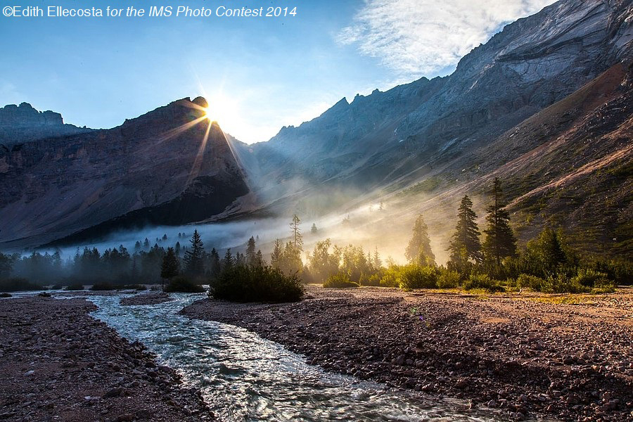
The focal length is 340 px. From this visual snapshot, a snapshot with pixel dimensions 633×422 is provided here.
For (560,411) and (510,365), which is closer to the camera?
(560,411)

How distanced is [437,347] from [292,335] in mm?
7460

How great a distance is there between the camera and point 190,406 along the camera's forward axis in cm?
903

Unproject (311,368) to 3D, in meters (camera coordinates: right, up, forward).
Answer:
(-0.17, -5.72, 12.45)

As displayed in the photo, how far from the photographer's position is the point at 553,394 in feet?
28.1

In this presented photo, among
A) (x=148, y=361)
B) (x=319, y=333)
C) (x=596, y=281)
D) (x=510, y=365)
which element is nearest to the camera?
(x=510, y=365)

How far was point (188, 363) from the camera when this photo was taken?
13414mm

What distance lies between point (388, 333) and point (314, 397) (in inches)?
222

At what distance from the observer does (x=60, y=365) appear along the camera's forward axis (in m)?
11.3

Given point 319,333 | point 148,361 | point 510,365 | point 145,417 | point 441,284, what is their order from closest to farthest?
point 145,417
point 510,365
point 148,361
point 319,333
point 441,284

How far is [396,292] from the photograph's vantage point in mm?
34531

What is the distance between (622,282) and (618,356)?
28.7m

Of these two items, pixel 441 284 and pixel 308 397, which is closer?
pixel 308 397

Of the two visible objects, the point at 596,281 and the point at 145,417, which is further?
the point at 596,281

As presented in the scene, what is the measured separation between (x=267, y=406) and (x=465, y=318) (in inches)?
407

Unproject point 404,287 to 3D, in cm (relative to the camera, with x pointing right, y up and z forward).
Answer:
(992, -865, 3894)

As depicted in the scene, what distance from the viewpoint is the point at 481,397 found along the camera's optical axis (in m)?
9.10

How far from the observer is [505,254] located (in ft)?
174

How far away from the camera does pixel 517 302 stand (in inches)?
798

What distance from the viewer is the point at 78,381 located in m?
9.71

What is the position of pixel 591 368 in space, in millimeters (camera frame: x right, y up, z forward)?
(7155, -4113, 8953)

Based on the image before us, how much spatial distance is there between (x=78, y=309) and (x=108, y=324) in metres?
12.4

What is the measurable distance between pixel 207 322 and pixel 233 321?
1.94 metres
